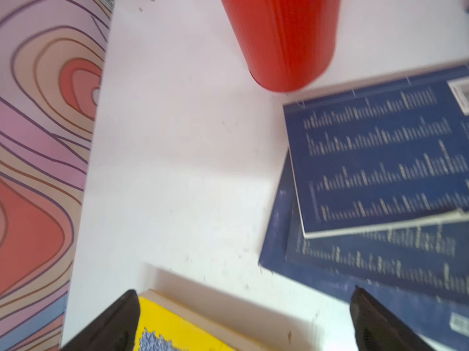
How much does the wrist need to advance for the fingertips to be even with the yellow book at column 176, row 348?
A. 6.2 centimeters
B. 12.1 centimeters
A

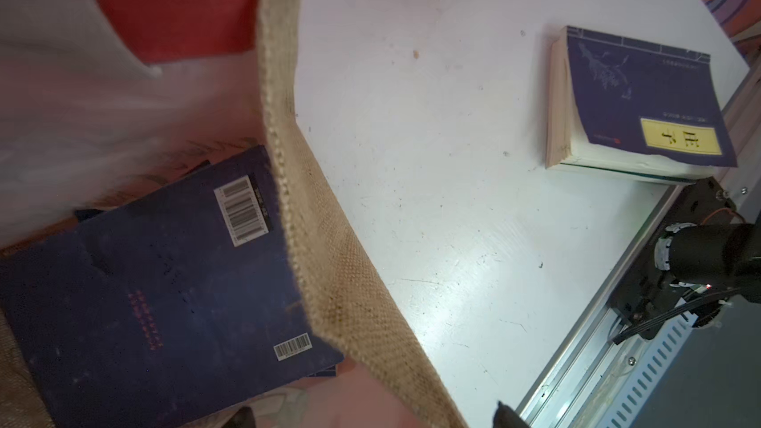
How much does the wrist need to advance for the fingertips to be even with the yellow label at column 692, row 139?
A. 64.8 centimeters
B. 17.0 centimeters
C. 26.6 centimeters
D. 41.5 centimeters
C

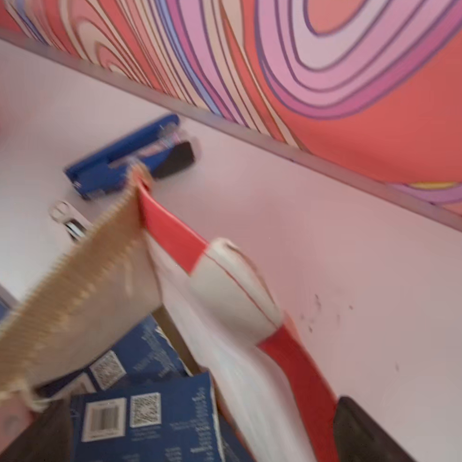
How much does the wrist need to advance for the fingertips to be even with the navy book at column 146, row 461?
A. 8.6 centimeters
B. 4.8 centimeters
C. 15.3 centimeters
A

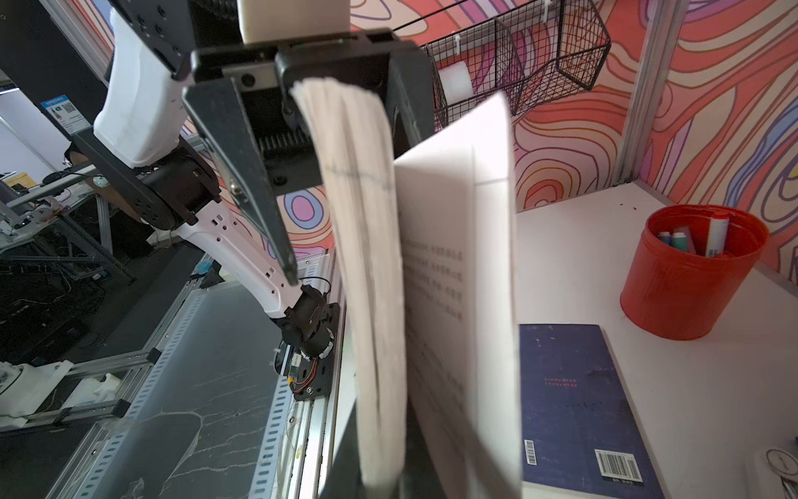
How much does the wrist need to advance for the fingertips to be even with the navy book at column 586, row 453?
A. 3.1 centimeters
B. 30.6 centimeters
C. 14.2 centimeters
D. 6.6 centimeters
C

